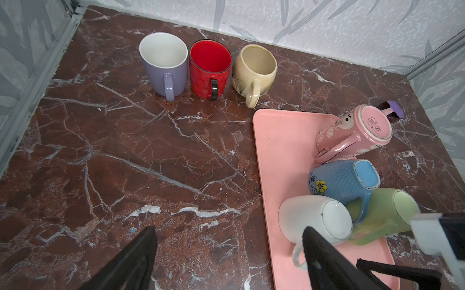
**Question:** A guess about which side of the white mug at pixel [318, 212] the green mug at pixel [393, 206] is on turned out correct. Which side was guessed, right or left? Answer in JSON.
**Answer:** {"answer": "right"}

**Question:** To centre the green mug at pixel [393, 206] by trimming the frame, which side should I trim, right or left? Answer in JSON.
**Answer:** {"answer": "left"}

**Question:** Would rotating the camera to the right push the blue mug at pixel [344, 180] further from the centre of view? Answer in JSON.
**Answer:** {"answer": "no"}

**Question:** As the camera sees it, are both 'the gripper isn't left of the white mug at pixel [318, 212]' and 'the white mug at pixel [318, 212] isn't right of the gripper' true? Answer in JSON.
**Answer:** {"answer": "no"}

